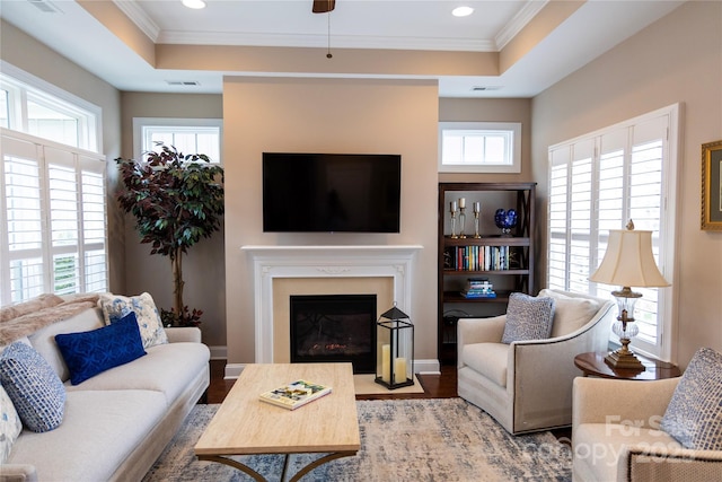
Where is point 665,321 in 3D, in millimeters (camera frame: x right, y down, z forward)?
(1969, 519, 2738)

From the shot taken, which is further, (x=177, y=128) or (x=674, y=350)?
(x=177, y=128)

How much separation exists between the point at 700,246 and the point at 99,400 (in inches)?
138

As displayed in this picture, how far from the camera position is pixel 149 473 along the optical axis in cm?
242

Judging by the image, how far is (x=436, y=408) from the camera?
10.7ft

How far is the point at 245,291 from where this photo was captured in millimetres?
3979

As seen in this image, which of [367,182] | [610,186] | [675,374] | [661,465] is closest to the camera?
[661,465]

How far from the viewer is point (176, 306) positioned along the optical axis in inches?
162

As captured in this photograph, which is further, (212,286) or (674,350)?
(212,286)

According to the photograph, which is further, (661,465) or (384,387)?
(384,387)

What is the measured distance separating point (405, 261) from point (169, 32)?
114 inches

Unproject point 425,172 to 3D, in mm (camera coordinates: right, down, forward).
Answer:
(620, -657, 4039)

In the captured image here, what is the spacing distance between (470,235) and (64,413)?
3663 mm

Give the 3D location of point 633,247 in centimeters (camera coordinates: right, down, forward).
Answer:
(162, 4, 251)

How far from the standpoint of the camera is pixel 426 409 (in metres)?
3.24

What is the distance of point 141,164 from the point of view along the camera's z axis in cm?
433

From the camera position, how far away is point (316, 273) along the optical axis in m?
3.93

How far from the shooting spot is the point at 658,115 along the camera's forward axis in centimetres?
279

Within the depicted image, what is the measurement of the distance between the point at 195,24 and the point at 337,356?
3.17 meters

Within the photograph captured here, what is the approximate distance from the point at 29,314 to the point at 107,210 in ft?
5.83

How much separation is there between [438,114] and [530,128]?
1.13 m

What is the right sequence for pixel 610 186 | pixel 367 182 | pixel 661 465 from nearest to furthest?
pixel 661 465
pixel 610 186
pixel 367 182

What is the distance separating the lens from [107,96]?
4105mm
